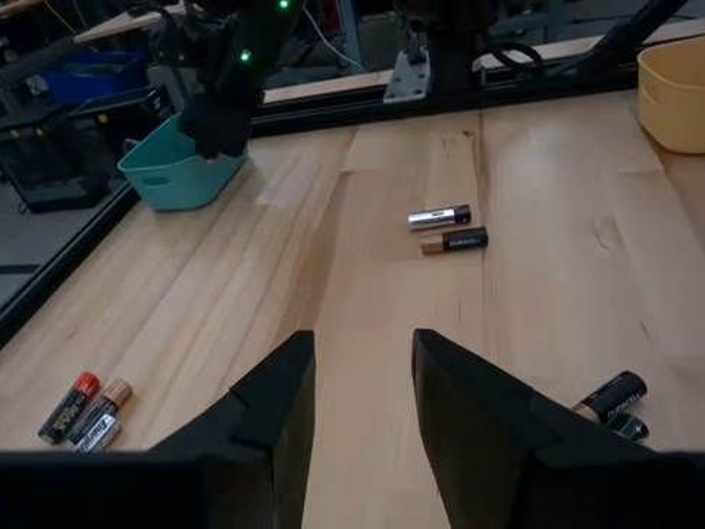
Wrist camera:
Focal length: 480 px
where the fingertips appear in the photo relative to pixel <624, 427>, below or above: above
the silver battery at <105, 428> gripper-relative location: left 14.1 cm; down 13.7 cm; forward 14.4 cm
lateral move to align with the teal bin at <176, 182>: left 15.4 cm
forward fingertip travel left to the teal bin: 39.2 cm
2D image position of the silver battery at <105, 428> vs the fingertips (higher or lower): lower
